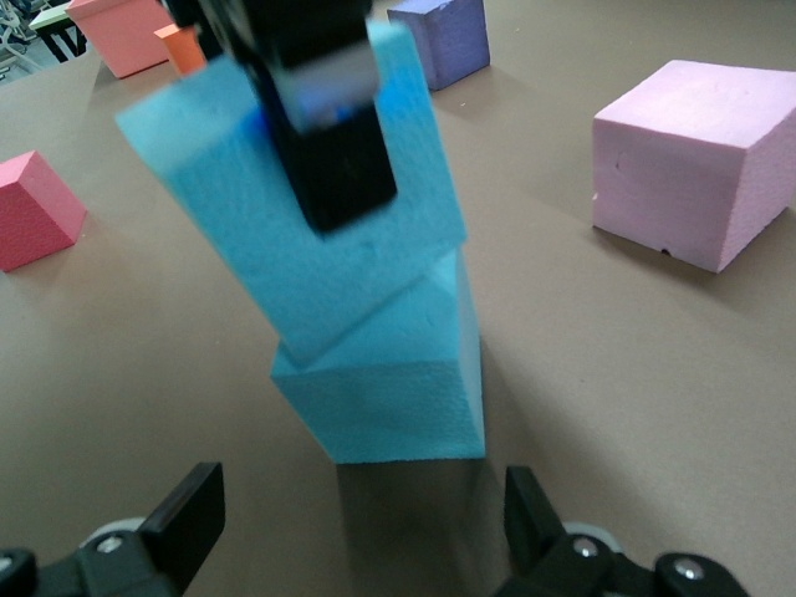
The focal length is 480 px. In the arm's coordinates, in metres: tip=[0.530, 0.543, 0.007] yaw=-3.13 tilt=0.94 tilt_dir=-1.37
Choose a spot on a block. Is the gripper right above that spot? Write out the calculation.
Block: pixel (694, 148)
Spot straight below the gripper: (384, 497)
Offset right in the image ≈ 0.138 m
Offset up in the image ≈ 0.094 m
Image right, in the arm's axes = (cos(yaw), sin(yaw)) = (cos(-3.13), sin(-3.13)) = (-1.000, -0.012)
Image up, in the arm's axes = (-sin(yaw), cos(yaw)) = (0.012, -1.000)
Move = offset right * image right + offset up * image up = 0.138 * (-1.000, -0.012) + 0.094 * (0.012, -1.000) = (-0.137, -0.096) m
Target = tip + move = (0.530, 0.543) + (-0.137, -0.096) = (0.393, 0.447) m
Distance to move = sqrt((-0.137)^2 + (-0.096)^2) = 0.167 m
Lined up (within 0.02 m)? 0.167 >= 0.02, so no
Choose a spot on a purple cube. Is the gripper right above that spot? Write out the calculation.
Purple cube: pixel (449, 27)
Spot straight below the gripper: (384, 497)
Offset right in the image ≈ 0.064 m
Offset up in the image ≈ 0.360 m
Image right, in the arm's axes = (cos(yaw), sin(yaw)) = (cos(-3.13), sin(-3.13)) = (-1.000, -0.012)
Image up, in the arm's axes = (-sin(yaw), cos(yaw)) = (0.012, -1.000)
Move = offset right * image right + offset up * image up = 0.064 * (-1.000, -0.012) + 0.360 * (0.012, -1.000) = (-0.060, -0.361) m
Target = tip + move = (0.530, 0.543) + (-0.060, -0.361) = (0.470, 0.182) m
Distance to move = sqrt((-0.060)^2 + (-0.361)^2) = 0.366 m
Lined up (within 0.02 m)? 0.366 >= 0.02, so no
